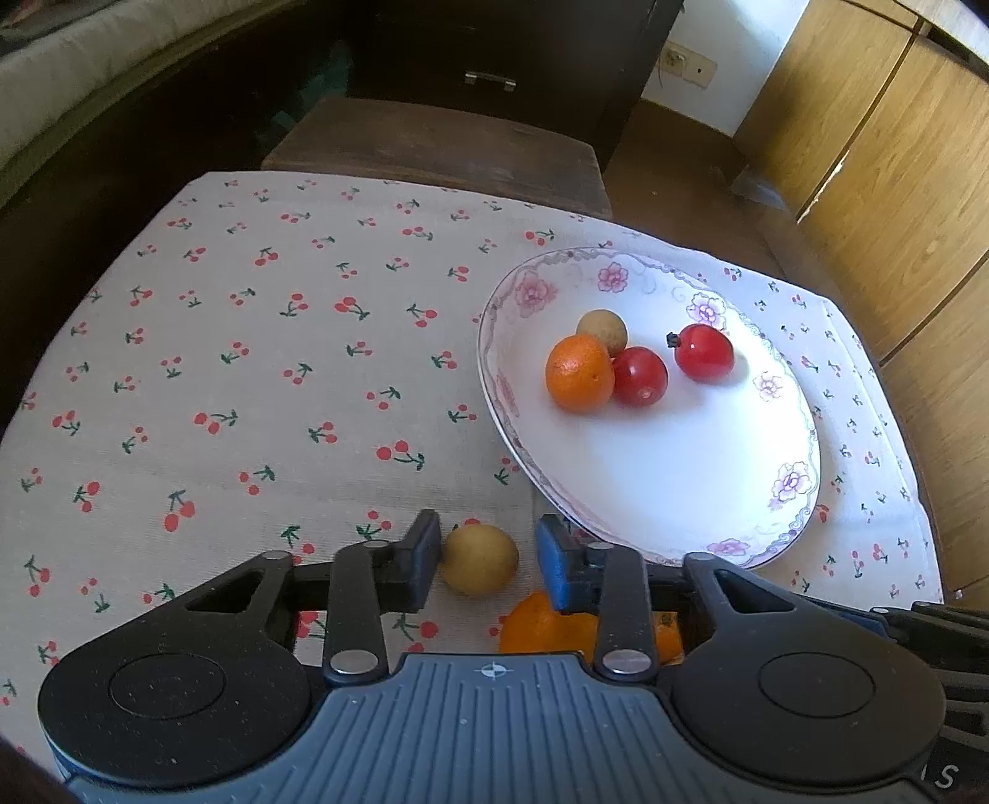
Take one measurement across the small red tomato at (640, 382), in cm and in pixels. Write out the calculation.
Actual size ≈ 2.9 cm
Edge pixels: (640, 346), (640, 406)
Size in the image = 406 - 346 = 60 px
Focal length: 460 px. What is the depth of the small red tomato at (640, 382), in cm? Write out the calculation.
Depth = focal length × actual size / size in the image = 460 × 2.9 / 60 = 22.2 cm
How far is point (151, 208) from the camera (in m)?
0.267
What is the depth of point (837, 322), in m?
0.342
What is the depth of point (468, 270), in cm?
26.4
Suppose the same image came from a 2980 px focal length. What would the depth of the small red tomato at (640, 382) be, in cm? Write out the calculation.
Depth = focal length × actual size / size in the image = 2980 × 2.9 / 60 = 144.0 cm
